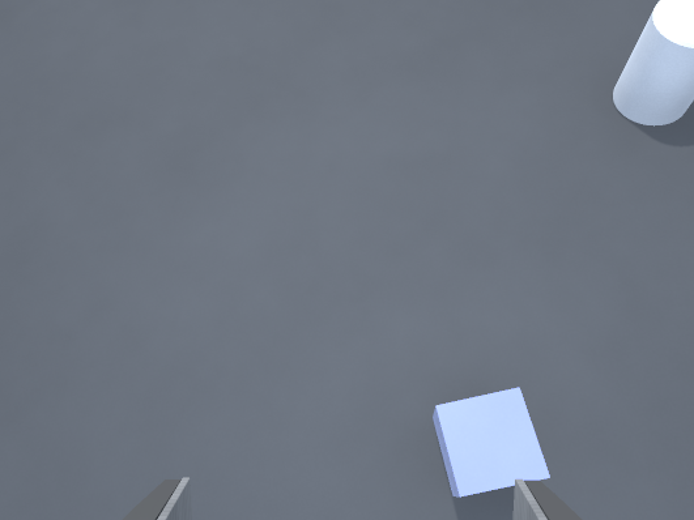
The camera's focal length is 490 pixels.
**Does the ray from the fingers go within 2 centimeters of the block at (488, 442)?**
no

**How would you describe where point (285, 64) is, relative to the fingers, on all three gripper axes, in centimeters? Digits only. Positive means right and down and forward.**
[-3.6, -14.1, 17.7]

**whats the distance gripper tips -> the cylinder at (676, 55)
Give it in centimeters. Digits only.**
20.1

